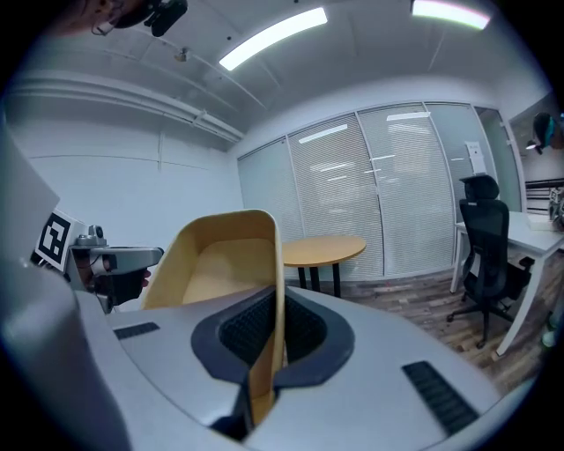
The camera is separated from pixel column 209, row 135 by 2.17 m.
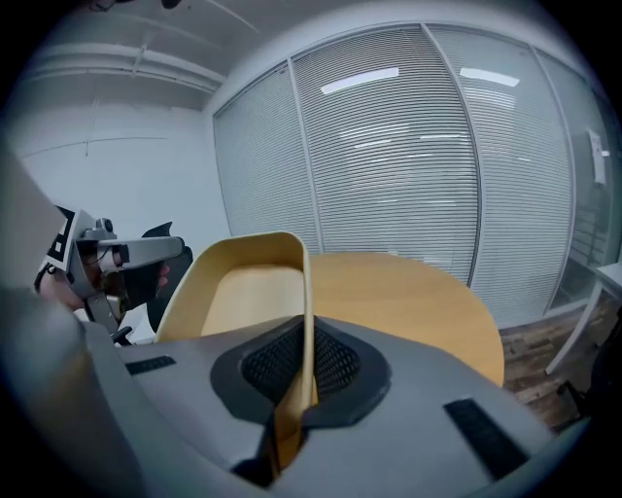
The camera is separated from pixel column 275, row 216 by 1.22 m.
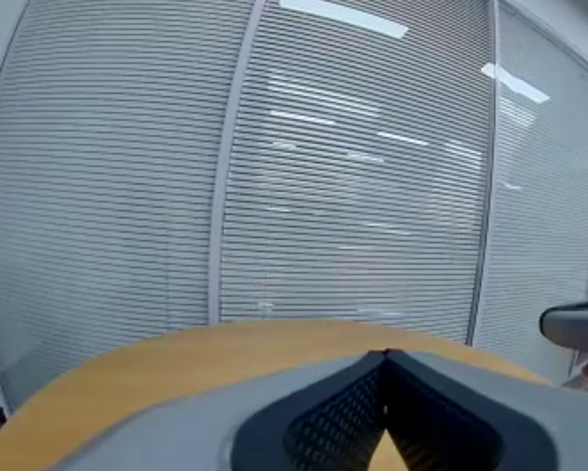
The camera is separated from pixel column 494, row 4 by 0.84 m.
